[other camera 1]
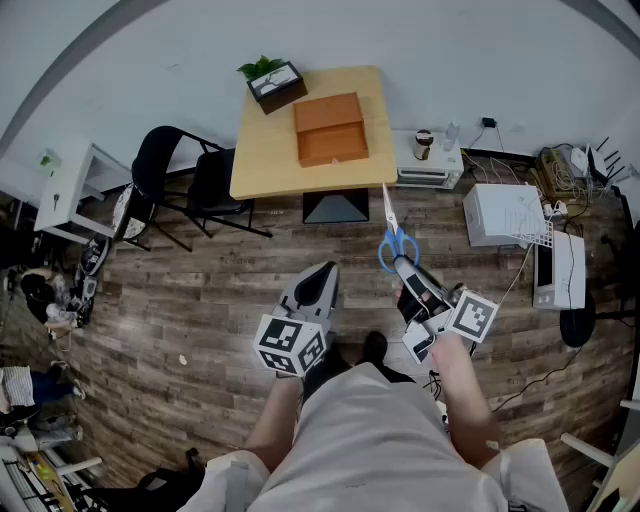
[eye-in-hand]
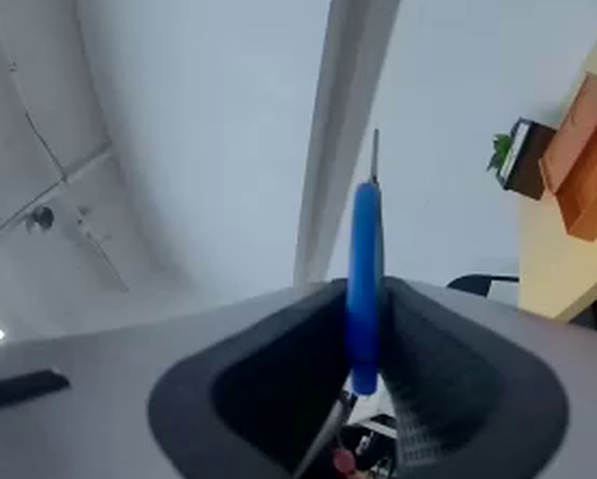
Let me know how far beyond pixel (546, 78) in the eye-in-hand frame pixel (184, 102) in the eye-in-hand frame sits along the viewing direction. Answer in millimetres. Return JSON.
{"answer_mm": 785}
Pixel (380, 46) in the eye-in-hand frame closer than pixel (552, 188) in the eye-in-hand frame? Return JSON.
{"answer": false}
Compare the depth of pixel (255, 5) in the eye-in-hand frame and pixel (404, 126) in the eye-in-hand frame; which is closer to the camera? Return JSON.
{"answer": "pixel (255, 5) in the eye-in-hand frame"}
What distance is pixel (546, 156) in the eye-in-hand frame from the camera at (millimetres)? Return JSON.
{"answer_mm": 607}
